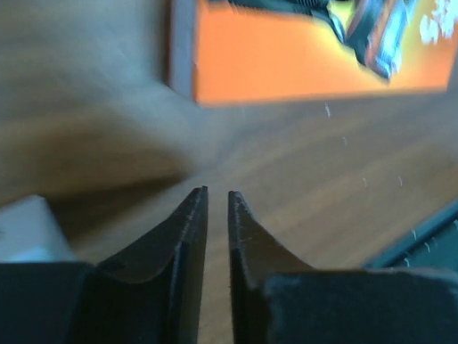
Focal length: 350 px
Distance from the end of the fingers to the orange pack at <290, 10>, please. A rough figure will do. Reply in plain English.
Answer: Looks like 8 cm.
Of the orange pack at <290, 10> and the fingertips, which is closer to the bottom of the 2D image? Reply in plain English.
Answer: The fingertips are closer to the bottom edge than the orange pack at <290, 10>.
